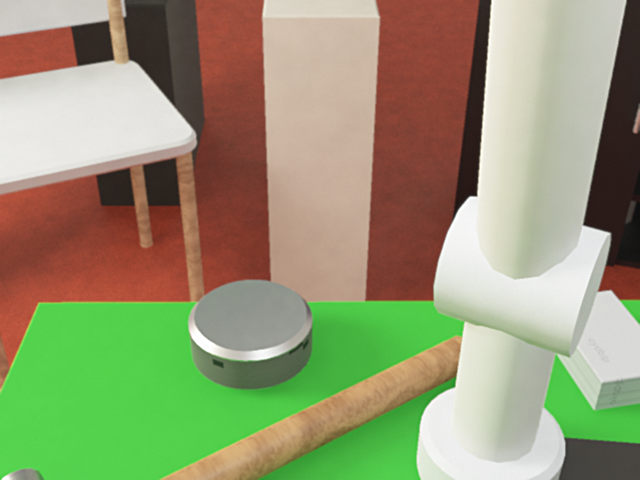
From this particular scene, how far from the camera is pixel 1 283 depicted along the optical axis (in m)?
1.800

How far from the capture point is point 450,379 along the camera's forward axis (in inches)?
21.15

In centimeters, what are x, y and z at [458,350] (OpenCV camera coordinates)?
(9.3, 7.4, 53.8)

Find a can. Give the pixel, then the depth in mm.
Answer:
(251, 335), 532 mm

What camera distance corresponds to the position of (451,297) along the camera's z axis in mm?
392

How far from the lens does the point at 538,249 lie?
357mm

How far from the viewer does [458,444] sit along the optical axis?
0.455 metres

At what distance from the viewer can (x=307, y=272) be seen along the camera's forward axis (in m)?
1.633

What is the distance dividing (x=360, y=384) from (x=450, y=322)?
11.8 cm

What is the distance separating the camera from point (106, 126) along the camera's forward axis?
142.6 cm

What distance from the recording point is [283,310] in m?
0.554

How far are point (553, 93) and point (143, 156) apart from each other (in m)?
1.128

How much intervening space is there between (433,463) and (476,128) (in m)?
1.417

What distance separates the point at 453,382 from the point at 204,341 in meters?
0.170

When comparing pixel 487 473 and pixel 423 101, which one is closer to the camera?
pixel 487 473

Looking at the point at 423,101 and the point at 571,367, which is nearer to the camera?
the point at 571,367

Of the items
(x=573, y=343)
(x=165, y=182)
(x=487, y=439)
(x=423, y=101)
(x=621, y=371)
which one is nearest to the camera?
(x=573, y=343)

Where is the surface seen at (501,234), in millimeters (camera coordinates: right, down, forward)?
(81, -2, 360)
